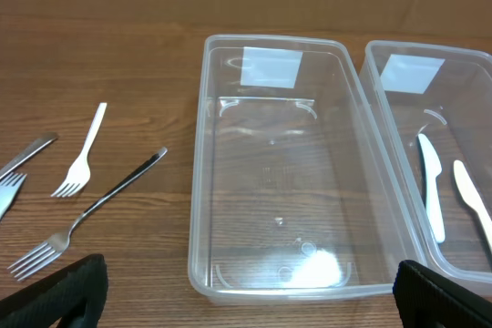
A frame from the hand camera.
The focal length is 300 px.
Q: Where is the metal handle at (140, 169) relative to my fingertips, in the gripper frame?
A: left: 13.8 cm, down: 9.5 cm and forward: 25.5 cm
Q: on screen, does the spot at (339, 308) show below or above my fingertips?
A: below
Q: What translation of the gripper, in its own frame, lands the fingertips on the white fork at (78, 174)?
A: left: 20.8 cm, down: 9.4 cm and forward: 24.1 cm
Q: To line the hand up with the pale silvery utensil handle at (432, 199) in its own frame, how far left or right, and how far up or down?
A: right: 22.7 cm and down: 13.0 cm
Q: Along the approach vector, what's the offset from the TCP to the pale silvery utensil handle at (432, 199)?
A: 24.4 cm
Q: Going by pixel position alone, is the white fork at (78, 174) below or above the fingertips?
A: above
